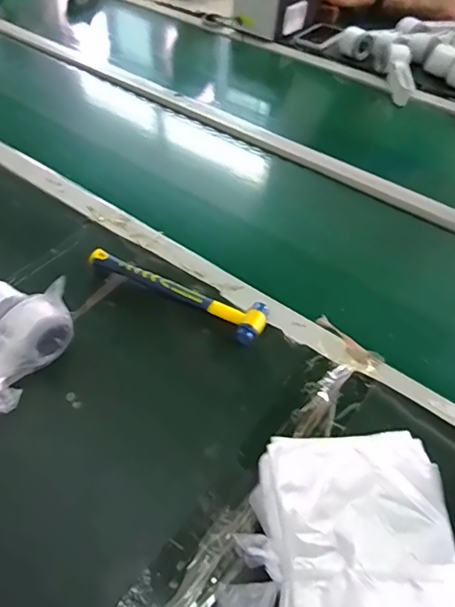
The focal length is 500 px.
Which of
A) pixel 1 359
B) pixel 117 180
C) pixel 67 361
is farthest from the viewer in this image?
pixel 117 180

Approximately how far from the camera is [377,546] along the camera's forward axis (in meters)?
0.405

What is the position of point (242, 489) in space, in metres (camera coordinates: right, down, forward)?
(0.013, 0.181, 0.490)

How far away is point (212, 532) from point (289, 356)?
0.707 ft

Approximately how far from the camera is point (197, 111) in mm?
964

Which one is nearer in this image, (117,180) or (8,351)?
(8,351)

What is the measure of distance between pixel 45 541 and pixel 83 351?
0.675ft

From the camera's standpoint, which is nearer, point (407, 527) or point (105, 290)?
point (407, 527)

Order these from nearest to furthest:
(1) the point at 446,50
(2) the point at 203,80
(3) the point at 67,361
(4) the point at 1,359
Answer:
(4) the point at 1,359, (3) the point at 67,361, (1) the point at 446,50, (2) the point at 203,80

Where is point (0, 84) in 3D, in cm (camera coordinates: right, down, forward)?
(-71.2, -68.4, 148.7)

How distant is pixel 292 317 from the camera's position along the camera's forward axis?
623 mm

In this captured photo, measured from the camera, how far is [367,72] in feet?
3.590

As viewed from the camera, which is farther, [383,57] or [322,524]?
[383,57]

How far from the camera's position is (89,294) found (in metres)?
0.634

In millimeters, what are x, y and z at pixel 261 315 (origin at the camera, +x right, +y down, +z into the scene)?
(39, 15, 606)

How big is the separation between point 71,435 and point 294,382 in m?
0.257

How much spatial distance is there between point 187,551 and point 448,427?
29.2 centimetres

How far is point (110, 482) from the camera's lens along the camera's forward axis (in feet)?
1.734

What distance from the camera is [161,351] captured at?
0.587 meters

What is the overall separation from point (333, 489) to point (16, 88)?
150.5cm

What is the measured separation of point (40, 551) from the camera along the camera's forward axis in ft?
1.612

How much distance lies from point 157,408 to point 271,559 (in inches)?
8.46

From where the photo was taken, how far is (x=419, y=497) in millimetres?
438
